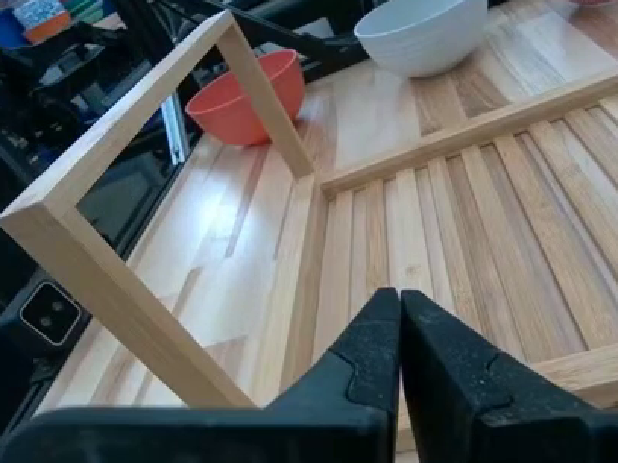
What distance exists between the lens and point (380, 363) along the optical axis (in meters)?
0.070

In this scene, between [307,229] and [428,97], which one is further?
[428,97]

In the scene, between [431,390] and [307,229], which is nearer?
[431,390]

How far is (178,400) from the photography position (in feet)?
1.037

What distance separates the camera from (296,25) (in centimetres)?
88.1

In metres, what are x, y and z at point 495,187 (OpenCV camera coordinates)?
(0.129, -0.030, 0.328)

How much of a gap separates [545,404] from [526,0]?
63.2cm

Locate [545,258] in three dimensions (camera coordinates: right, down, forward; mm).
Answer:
(132, 15, 262)

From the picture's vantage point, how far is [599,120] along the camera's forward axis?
0.329 metres

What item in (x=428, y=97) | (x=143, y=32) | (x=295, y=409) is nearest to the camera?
(x=295, y=409)

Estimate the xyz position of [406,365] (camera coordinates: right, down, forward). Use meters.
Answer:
(0.018, 0.024, 0.089)

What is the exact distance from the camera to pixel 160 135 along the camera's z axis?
2.389ft

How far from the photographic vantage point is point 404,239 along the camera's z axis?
33.2cm

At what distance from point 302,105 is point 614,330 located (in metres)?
0.491

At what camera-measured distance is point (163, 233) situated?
1.652ft

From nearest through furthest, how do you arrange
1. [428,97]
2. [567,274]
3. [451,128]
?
[567,274], [451,128], [428,97]

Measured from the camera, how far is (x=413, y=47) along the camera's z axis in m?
0.519

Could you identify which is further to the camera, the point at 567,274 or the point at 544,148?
the point at 544,148

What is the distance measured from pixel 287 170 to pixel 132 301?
0.337 metres

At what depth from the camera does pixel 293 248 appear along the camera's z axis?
352mm

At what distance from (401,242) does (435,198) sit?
47 millimetres

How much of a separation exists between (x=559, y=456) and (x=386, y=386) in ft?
0.094

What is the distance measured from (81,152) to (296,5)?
2.566ft
